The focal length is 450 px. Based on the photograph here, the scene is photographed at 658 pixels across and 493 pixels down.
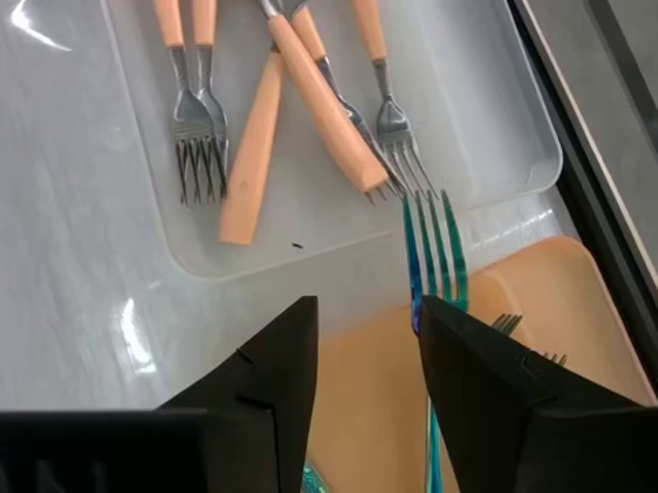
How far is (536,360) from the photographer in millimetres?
74

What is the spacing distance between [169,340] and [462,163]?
19.6cm

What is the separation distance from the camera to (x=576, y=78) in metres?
1.311

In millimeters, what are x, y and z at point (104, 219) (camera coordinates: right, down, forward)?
(-118, -14, 238)

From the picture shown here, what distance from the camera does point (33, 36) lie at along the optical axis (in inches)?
9.71

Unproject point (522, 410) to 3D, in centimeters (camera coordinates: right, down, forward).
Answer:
(2.7, 2.3, 6.3)

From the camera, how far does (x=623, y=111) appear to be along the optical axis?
1.326 m

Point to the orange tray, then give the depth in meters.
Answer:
(518, 315), 0.258 meters

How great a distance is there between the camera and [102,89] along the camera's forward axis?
0.248 m

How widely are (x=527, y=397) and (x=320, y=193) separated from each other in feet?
0.669

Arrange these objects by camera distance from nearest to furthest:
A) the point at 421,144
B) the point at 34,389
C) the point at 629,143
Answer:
1. the point at 34,389
2. the point at 421,144
3. the point at 629,143

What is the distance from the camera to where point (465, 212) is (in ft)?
0.882

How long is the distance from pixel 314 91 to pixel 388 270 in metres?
0.109

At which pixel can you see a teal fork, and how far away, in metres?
[432,260], 0.191 metres

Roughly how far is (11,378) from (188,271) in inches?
3.85

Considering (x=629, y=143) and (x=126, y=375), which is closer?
(x=126, y=375)

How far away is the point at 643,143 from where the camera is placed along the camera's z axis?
1.323 meters

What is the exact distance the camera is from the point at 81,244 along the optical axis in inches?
9.24

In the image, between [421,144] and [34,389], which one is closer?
[34,389]
